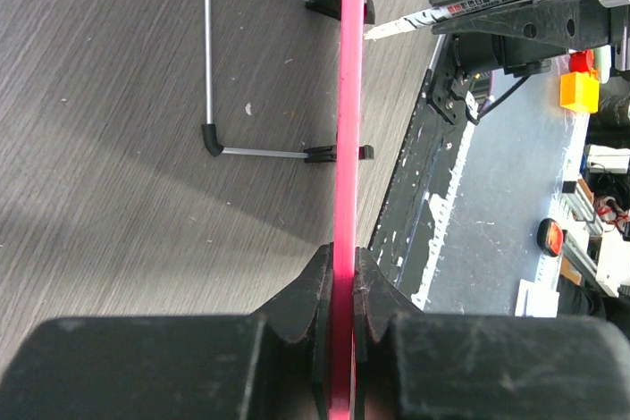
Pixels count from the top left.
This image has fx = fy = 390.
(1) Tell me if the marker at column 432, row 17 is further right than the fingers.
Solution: Yes.
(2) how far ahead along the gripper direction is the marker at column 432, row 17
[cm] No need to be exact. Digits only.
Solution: 17
